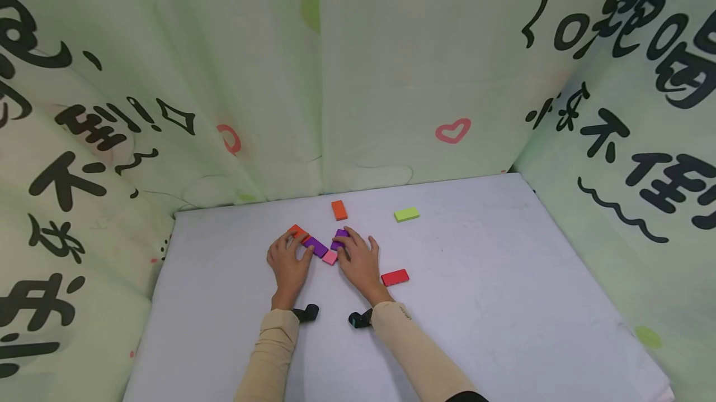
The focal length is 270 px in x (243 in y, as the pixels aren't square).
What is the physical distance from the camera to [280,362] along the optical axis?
0.47m

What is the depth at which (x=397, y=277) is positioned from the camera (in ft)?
2.04

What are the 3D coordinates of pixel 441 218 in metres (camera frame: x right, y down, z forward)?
(0.245, 0.052, 0.719)

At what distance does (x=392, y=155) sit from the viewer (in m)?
0.69

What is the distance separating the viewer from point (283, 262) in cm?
60.3

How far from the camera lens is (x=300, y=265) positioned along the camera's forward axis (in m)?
0.61

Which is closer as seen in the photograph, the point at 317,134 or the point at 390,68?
the point at 390,68

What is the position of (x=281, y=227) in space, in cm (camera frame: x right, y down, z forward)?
(-17.5, 7.8, 70.8)

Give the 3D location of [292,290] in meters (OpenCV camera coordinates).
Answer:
(-0.116, 0.207, 0.566)

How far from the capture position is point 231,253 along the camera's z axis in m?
0.67

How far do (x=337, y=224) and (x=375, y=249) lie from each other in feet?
0.40

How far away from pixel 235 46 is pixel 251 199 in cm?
42.1

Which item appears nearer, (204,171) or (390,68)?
(390,68)

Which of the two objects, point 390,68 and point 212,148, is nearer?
point 390,68

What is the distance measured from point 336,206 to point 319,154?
17.1cm

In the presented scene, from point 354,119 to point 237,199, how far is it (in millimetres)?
398

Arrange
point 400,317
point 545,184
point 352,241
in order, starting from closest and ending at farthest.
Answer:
point 400,317
point 352,241
point 545,184

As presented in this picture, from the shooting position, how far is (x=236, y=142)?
59.8 centimetres

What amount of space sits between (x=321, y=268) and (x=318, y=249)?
54mm

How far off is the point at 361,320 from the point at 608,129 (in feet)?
2.07

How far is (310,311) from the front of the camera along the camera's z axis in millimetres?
574

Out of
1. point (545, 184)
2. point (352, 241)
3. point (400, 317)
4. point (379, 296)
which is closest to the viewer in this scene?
point (400, 317)

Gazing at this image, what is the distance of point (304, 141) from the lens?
0.61m
